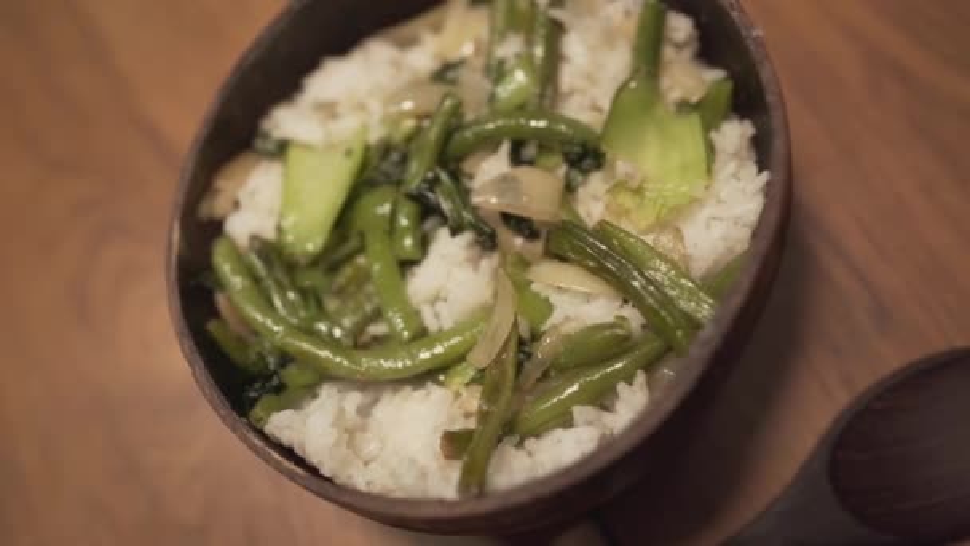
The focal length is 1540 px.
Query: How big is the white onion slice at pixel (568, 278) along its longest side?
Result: 20 millimeters
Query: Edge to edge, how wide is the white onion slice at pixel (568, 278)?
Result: 5 millimeters
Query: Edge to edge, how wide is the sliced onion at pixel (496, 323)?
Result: 5 millimeters
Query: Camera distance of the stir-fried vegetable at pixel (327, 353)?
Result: 343 millimeters
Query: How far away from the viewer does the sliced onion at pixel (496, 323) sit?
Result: 332 millimeters
